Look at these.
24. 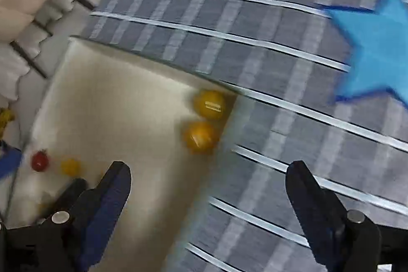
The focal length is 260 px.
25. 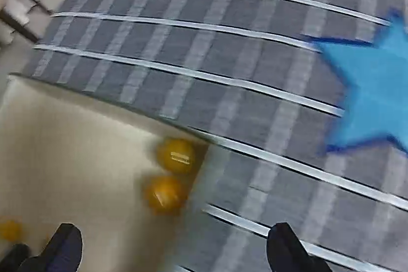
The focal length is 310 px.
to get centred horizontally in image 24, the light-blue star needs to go left.
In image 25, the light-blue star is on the right.
